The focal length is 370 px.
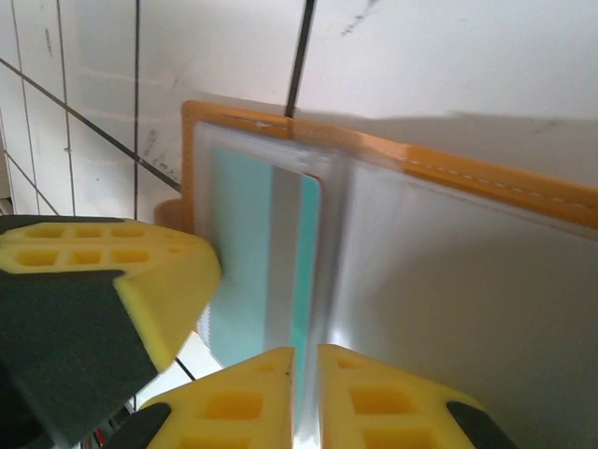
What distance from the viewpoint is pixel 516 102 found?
7.2 cm

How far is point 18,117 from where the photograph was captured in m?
0.334

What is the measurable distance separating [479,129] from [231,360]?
0.405ft

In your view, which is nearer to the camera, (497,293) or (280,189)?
(497,293)

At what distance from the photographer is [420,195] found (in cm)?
8.9

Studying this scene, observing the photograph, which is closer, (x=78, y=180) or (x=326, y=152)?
(x=326, y=152)

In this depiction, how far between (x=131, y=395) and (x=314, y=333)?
5.8 cm

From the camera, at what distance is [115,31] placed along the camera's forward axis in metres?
0.176

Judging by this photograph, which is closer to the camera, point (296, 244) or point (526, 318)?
point (526, 318)

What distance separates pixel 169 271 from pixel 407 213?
0.231 ft

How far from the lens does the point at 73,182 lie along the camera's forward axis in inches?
10.45

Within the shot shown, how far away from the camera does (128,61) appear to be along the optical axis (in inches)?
6.83

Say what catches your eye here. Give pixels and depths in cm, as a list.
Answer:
- teal card (238, 224): 12.7 cm

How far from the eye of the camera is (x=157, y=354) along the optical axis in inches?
4.31

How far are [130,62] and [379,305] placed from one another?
159 mm

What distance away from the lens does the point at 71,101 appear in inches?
9.24

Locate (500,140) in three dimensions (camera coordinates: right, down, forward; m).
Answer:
(0.041, -0.018, 0.075)

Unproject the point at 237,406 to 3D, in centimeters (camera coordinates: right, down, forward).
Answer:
(-1.2, 3.5, 7.2)
